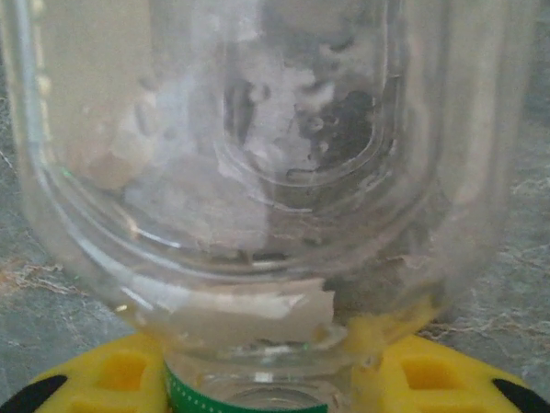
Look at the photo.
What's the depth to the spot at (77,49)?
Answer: 9.4 centimeters
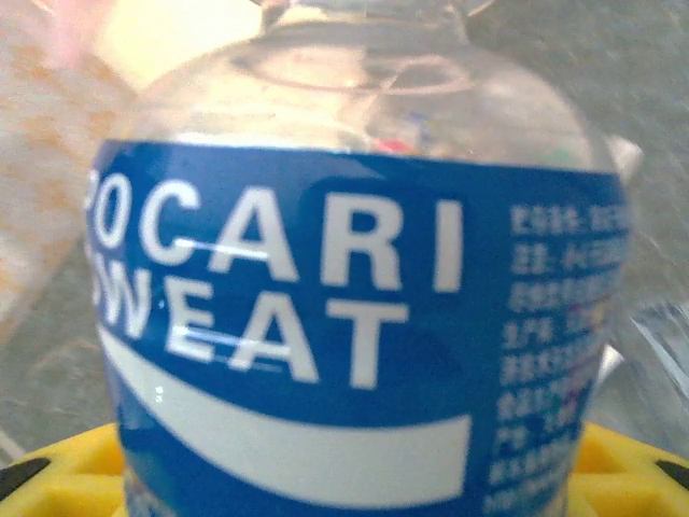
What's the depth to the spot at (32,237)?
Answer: 63.7 centimeters
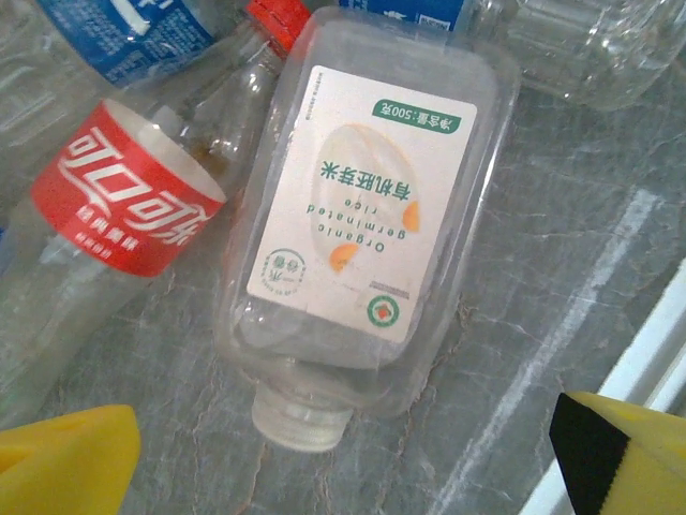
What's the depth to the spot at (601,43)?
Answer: 15.6 centimeters
